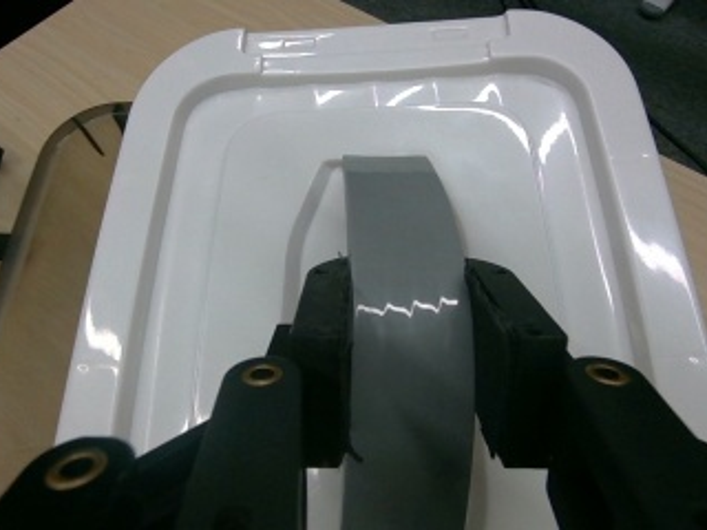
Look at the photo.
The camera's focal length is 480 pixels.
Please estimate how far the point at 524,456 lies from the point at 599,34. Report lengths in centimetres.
I'd say 159.5cm.
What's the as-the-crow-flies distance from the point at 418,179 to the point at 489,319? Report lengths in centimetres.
About 6.5cm apart.
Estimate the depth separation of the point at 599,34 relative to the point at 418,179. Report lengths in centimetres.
Approximately 120.8cm.
